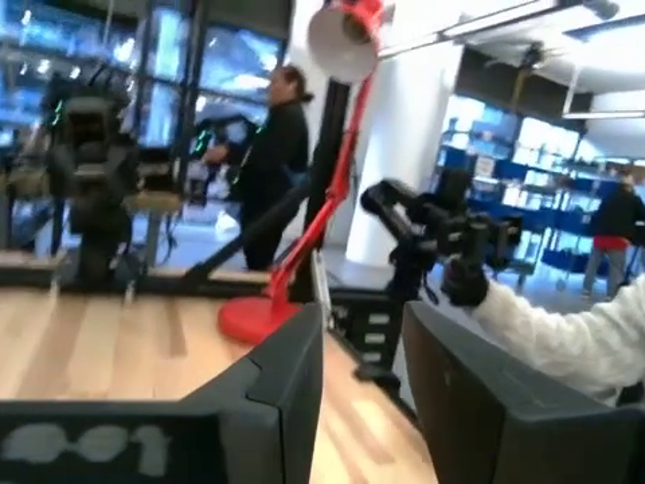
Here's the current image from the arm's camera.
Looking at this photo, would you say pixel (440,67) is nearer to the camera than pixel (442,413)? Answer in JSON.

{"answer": false}

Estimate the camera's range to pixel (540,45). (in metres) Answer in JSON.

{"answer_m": 4.70}

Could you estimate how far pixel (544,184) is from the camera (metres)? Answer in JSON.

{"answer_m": 4.98}

